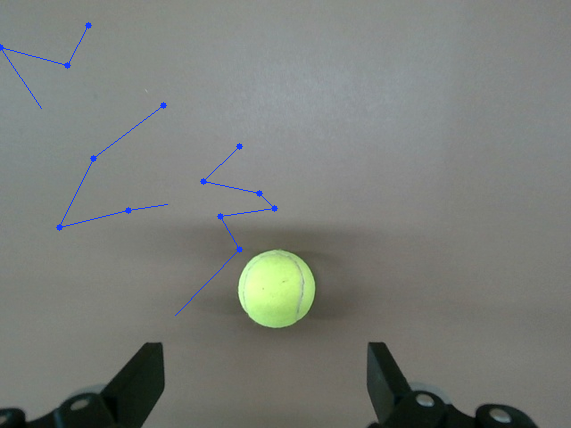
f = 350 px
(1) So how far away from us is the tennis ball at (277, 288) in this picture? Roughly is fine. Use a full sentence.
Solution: The camera is separated from the tennis ball at (277, 288) by 27 cm.
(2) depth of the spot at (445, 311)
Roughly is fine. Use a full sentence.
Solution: As far as I can tell, the spot at (445, 311) is 34 cm from the camera.
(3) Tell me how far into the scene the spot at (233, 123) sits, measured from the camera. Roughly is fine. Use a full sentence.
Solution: The distance from the camera to the spot at (233, 123) comes out to 31 cm.
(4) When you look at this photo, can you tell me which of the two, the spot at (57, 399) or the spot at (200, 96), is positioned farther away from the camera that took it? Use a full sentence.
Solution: Of the spot at (57, 399) and the spot at (200, 96), the one farther from the camera is the spot at (57, 399).
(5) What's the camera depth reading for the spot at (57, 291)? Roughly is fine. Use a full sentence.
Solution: Relative to the camera, the spot at (57, 291) sits at a depth of 34 cm.
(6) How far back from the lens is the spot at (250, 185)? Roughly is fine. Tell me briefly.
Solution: The depth of the spot at (250, 185) is 32 cm.
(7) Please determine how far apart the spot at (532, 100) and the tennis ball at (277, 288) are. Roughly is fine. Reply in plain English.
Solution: Straight-line distance, the spot at (532, 100) to the tennis ball at (277, 288): 28 cm.
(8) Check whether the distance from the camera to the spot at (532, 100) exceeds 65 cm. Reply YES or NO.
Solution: NO
